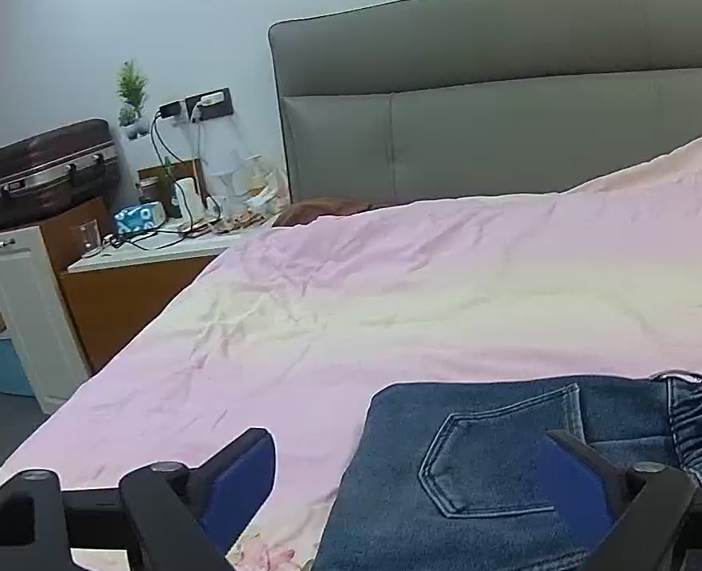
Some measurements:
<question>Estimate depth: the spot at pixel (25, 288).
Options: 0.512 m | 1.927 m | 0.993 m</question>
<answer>1.927 m</answer>
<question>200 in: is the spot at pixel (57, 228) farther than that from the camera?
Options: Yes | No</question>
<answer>No</answer>
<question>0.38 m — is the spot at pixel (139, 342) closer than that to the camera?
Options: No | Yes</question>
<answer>No</answer>
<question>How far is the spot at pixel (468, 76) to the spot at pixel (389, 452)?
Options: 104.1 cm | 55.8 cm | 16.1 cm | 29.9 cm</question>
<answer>104.1 cm</answer>
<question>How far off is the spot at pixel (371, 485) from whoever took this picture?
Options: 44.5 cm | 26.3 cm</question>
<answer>44.5 cm</answer>
